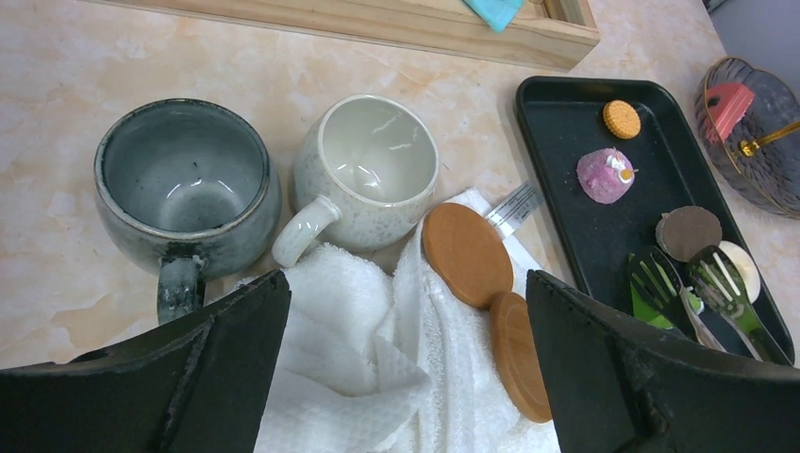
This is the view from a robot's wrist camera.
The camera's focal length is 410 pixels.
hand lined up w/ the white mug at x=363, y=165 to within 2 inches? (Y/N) N
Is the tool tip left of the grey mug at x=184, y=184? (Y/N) N
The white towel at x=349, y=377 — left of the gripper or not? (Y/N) Y
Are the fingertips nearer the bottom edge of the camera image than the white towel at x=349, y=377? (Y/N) N
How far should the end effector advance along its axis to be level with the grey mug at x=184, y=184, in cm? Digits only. 11.8
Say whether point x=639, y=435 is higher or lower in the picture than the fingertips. lower
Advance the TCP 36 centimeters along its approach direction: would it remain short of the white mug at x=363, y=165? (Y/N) N
